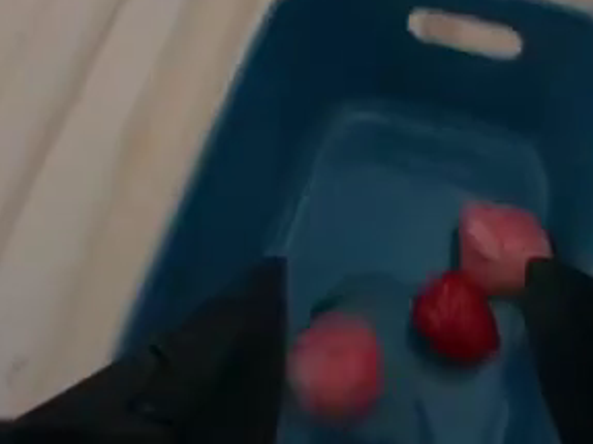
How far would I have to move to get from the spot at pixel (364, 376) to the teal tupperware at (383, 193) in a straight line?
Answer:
63 millimetres
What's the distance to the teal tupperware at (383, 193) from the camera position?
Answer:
217 millimetres
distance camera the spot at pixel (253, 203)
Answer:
189 millimetres
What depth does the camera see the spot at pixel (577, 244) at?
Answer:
186 millimetres
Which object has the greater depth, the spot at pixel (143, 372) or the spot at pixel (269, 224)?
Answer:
the spot at pixel (269, 224)
